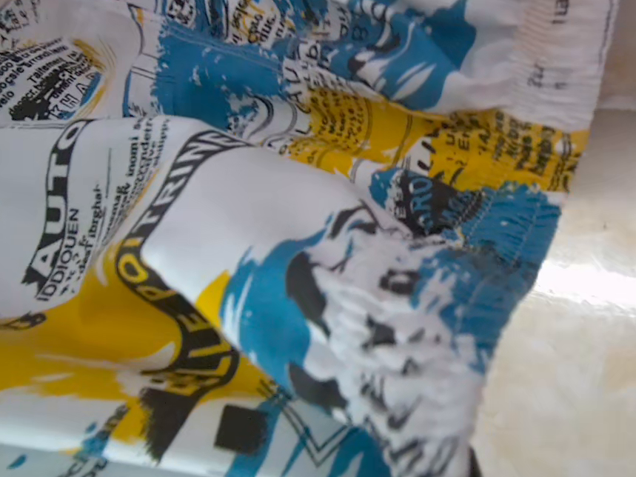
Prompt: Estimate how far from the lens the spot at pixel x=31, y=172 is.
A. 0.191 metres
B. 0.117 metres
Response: A.

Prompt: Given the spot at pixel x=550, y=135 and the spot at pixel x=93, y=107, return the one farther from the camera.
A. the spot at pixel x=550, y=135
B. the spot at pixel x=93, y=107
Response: B.

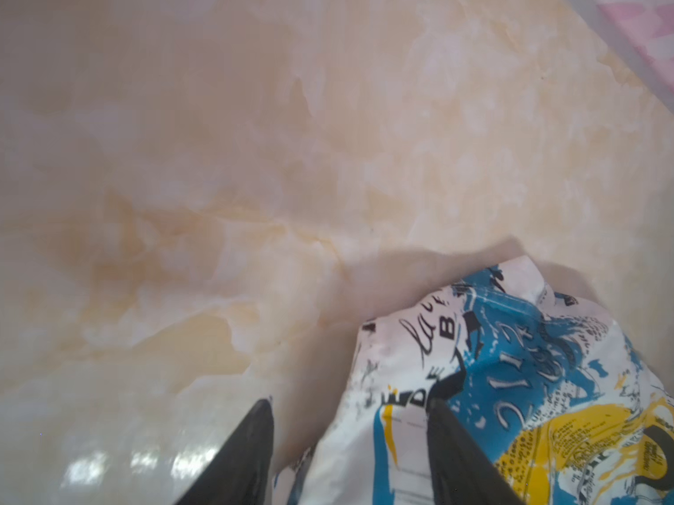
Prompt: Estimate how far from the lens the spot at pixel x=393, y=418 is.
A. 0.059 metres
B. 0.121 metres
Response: B.

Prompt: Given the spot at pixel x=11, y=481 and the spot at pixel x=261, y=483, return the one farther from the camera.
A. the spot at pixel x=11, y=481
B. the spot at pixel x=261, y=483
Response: A.

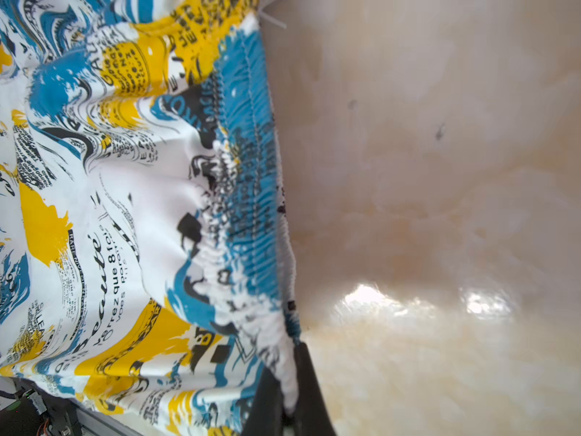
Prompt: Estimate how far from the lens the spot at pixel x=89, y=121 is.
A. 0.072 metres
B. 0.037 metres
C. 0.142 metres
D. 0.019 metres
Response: C.

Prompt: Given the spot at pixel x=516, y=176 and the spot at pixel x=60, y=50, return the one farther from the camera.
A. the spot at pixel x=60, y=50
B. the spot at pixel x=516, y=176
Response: A.

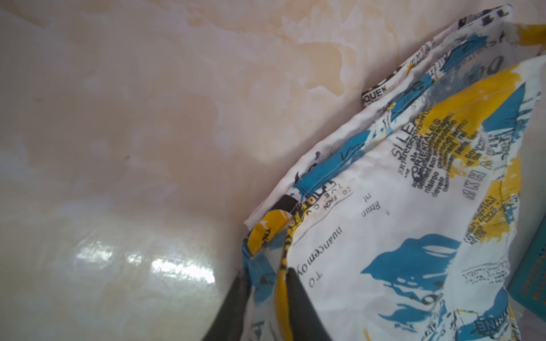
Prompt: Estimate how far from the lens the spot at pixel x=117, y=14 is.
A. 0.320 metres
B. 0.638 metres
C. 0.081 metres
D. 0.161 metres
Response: C.

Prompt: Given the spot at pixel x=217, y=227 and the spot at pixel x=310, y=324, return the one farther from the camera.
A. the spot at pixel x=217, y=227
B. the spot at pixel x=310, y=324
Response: A.

